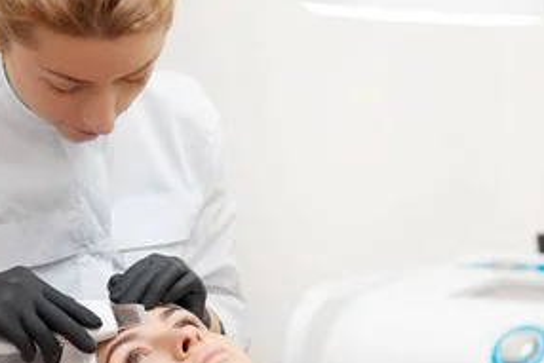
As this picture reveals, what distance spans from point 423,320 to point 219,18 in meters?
0.92

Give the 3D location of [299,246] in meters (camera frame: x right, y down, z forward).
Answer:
(0.05, 0.11, 2.51)

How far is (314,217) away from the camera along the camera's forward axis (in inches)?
98.2

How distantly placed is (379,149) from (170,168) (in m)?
0.68

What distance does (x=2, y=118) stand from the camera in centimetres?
167

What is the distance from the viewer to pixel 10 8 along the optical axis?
1.51 metres

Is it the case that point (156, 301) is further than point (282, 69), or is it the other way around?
point (282, 69)

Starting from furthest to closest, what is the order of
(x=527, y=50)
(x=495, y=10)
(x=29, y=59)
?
(x=527, y=50), (x=29, y=59), (x=495, y=10)

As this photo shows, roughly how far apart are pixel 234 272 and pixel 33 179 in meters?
0.34

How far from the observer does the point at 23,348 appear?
1441 millimetres

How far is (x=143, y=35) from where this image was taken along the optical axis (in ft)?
4.96

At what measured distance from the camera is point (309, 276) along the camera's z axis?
2504 millimetres

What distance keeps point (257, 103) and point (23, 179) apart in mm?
909

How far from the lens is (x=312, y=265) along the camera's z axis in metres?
2.50

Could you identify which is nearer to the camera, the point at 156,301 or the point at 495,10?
the point at 495,10

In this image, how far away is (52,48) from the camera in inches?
58.9

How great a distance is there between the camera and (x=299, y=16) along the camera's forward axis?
8.13 ft

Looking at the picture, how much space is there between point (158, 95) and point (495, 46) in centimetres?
70

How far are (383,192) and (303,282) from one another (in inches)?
8.7

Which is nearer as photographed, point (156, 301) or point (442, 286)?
point (156, 301)

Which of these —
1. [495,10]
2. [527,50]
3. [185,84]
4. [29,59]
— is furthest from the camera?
[527,50]

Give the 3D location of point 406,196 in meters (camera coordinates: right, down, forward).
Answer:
(0.23, 0.03, 2.41)

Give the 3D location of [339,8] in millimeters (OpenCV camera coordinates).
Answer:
(62, -160, 1327)
